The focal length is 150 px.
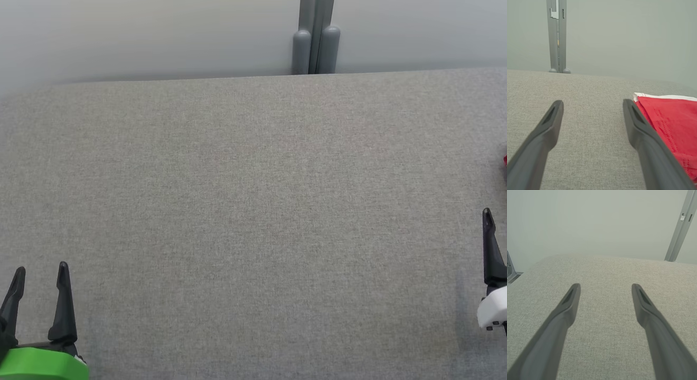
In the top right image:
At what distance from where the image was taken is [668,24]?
2.180 ft

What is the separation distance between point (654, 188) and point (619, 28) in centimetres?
67.3

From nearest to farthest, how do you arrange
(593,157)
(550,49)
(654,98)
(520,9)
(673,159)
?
(673,159) < (593,157) < (654,98) < (520,9) < (550,49)

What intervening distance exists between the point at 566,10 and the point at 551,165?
0.593 metres

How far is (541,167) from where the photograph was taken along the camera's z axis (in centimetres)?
7.1

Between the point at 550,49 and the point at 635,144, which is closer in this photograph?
the point at 635,144

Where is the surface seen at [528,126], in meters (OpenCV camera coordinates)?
(-0.117, 0.050, 0.228)

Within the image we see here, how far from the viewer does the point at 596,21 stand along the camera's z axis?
0.622m

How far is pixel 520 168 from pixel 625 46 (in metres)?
0.699

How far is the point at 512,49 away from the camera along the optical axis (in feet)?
2.083

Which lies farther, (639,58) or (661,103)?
(639,58)

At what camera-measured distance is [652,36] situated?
0.685 m

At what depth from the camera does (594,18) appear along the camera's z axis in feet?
2.020

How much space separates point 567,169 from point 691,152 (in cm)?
14.7

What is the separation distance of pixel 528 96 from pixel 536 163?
0.256 meters

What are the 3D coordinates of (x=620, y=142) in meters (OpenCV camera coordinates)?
(0.028, 0.073, 0.235)

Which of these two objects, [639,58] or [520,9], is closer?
[520,9]

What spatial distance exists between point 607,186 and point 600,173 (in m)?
0.017

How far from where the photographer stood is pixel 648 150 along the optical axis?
0.233 feet

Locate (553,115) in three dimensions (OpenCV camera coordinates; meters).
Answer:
(-0.031, 0.013, 0.093)

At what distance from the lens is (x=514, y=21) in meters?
0.574

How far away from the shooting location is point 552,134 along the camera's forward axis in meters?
0.084

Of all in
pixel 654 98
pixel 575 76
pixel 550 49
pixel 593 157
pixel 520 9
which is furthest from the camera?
pixel 550 49
